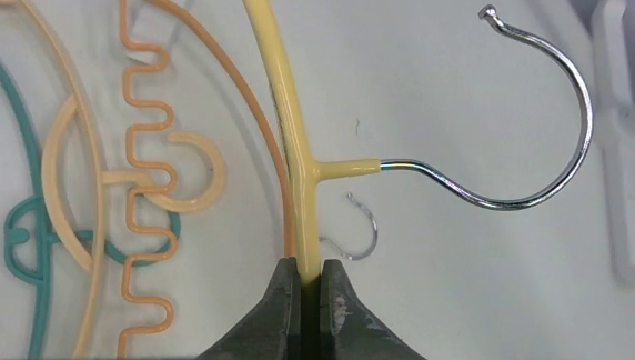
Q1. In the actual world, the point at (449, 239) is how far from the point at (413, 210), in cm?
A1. Approx. 4.2 cm.

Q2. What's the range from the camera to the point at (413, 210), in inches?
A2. Approx. 16.7 in.

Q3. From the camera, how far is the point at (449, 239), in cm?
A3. Approx. 42.6 cm.

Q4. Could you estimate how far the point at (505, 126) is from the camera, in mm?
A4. Approx. 499 mm.

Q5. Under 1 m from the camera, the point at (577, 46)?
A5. Yes.

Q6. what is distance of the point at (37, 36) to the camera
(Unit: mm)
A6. Approx. 379 mm.

